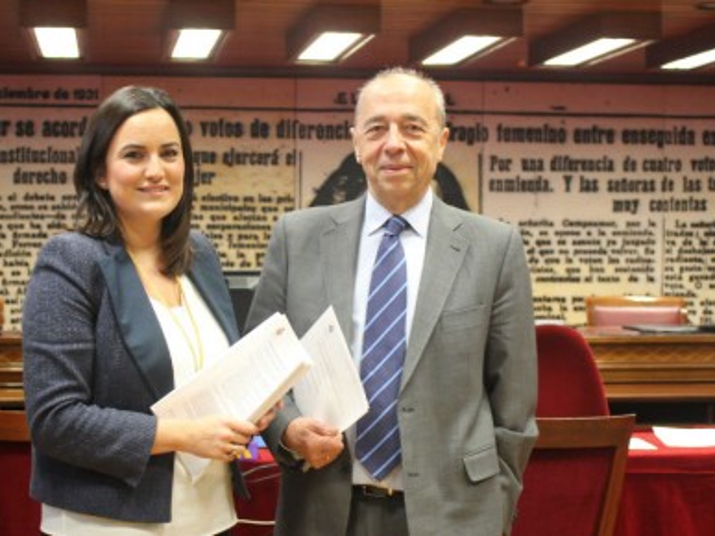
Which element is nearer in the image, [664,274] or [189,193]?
[189,193]

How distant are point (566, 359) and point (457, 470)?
116 cm

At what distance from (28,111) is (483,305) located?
6.91 metres

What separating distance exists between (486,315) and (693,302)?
767 centimetres

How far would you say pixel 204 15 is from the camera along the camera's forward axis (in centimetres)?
621

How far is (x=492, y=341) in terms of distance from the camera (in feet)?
7.07

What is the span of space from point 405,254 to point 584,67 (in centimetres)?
722

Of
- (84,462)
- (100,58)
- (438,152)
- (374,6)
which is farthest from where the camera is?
(100,58)

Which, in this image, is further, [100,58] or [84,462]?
[100,58]

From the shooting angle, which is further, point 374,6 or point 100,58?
point 100,58

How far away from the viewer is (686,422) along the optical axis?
18.9 feet

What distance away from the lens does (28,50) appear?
779cm

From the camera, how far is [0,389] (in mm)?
5619

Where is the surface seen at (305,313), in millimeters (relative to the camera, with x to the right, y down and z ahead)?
(-98, 85, 2127)

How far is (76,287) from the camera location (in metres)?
1.83

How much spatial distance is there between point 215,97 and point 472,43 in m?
2.44

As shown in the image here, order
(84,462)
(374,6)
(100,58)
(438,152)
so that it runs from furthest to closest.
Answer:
1. (100,58)
2. (374,6)
3. (438,152)
4. (84,462)

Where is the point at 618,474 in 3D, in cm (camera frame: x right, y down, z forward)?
(68, 54, 302)

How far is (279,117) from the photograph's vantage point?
8714 millimetres

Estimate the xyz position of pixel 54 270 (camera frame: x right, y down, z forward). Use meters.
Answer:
(-0.50, 0.00, 1.84)

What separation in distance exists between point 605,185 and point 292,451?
758 centimetres

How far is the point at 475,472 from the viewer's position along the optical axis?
6.78ft

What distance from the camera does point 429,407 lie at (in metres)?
2.06
